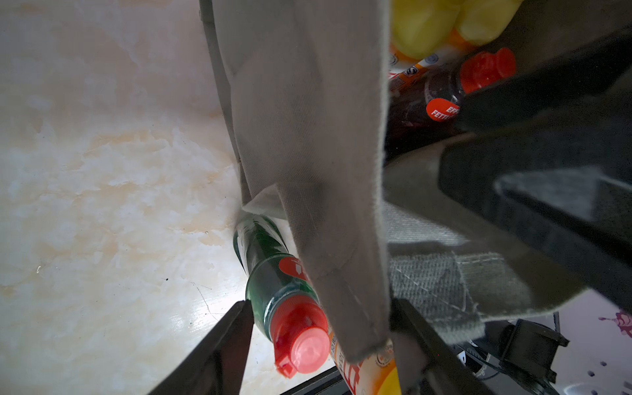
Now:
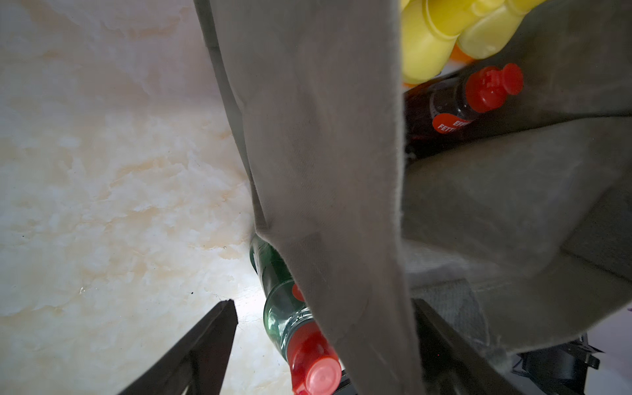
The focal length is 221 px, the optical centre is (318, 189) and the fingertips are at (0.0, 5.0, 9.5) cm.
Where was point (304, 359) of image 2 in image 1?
[289, 330]
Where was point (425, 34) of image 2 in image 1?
out of view
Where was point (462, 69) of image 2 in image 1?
[459, 58]
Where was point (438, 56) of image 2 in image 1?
[438, 26]
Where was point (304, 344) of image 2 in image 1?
[290, 316]
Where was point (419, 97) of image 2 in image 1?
[414, 83]
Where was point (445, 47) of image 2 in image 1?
[445, 18]
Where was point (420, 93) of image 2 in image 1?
[415, 80]
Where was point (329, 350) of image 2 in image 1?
[316, 320]
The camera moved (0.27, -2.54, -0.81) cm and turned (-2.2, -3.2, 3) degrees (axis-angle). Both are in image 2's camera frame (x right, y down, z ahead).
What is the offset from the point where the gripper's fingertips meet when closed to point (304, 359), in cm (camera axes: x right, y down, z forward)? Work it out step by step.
In image 1: (289, 330)
Lens distortion: small
Corrected for the turn = (289, 330) rotated by (2.2, 3.2, -3) degrees = (309, 319)
Shift in y = 319 − 359 = -40 px
Pixels from centre = 319 − 189 = 130 px
Depth = (focal length × move down − pixels from centre × move ahead) / shift = (221 × (-2.54) − 130 × (-0.81)) / (-40) = (-561.34 − (-105.3)) / (-40) = -456.04 / (-40) = 11.4 cm
Right of the camera ≈ -0.7 cm
Down from the camera ≈ 8.2 cm
From the fingertips = (right, down, depth) − fingertips = (-0.7, 8.2, 11.4) − (0.0, 5.0, 9.5) = (-0.7, 3.2, 1.9) cm
Would the fingertips close on that exact spot? no
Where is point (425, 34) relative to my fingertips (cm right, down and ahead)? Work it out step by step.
In image 1: out of view, so can't triangulate
Depth by eye ≈ 12.3 cm
Right of the camera ≈ 6.0 cm
Down from the camera ≈ -8.1 cm
From the fingertips = (right, down, depth) − fingertips = (6.0, -8.1, 12.3) − (0.0, 5.0, 9.5) = (6.0, -13.1, 2.8) cm
Would the fingertips close on that exact spot? no
